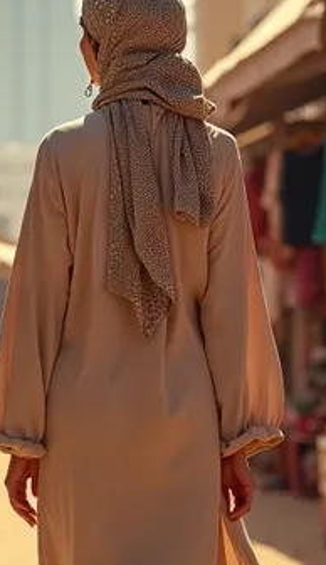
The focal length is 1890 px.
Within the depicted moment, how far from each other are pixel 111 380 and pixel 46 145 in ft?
1.65

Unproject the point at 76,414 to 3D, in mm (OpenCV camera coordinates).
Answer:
(-178, 271, 3876)

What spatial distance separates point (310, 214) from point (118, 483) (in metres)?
9.18

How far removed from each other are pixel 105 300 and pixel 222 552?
23.1 inches

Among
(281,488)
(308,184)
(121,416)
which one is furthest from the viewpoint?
(281,488)

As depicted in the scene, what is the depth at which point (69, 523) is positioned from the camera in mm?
3875

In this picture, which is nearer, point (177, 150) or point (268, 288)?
point (177, 150)

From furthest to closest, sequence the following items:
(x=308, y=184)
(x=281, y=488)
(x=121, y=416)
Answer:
(x=281, y=488)
(x=308, y=184)
(x=121, y=416)

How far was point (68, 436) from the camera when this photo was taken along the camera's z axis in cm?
388

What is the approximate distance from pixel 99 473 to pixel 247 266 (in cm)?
54

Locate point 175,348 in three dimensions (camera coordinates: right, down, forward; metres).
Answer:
(0.03, 0.14, 3.91)

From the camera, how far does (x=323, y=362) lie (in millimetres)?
14277

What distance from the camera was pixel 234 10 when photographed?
4305 cm

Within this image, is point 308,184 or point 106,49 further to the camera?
point 308,184

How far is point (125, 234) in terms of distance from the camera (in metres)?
3.88

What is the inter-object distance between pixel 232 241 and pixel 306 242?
29.5 ft

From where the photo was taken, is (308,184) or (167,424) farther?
(308,184)

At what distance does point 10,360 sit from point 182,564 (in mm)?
549

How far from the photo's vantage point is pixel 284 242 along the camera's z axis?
42.5 feet

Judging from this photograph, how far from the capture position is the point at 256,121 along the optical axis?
15536mm

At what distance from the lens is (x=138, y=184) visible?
3873mm

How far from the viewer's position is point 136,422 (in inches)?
152

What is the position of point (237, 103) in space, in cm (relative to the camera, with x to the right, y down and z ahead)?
(53, -127, 1343)
